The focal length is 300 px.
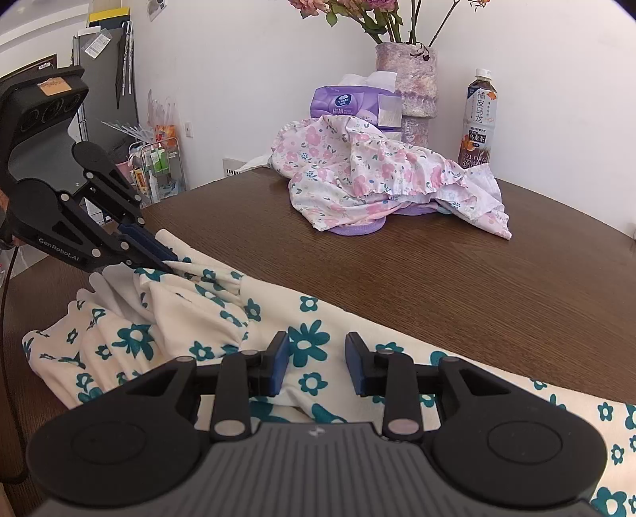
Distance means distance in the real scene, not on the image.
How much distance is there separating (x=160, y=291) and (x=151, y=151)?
1.68 m

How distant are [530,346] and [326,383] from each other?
148 mm

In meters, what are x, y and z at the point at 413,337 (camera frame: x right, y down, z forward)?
(0.062, 0.045, 0.184)

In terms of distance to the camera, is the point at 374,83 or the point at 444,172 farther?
the point at 374,83

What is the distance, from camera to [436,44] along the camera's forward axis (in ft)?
1.50

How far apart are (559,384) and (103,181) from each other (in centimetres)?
38.2

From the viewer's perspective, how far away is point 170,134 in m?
1.48

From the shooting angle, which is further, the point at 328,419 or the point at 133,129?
the point at 133,129

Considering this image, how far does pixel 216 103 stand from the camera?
113.5 cm

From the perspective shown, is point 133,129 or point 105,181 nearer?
point 105,181

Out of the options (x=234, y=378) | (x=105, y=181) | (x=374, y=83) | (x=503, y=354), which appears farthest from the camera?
(x=374, y=83)

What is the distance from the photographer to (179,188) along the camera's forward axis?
170.2 cm

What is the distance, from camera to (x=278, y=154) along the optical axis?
0.44m

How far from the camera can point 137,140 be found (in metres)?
1.87

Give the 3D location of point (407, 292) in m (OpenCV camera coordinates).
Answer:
(0.069, 0.018, 0.222)

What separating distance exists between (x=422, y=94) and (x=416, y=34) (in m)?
0.17

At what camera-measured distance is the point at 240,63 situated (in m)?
0.92

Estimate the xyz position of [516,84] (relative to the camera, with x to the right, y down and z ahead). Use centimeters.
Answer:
(38.3, -35.6, 39.3)

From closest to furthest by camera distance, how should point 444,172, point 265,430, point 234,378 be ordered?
1. point 265,430
2. point 234,378
3. point 444,172

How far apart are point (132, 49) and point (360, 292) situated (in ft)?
9.54

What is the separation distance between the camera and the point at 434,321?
7.66 inches

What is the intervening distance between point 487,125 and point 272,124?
2.410ft

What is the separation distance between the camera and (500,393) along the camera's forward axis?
0.06 m
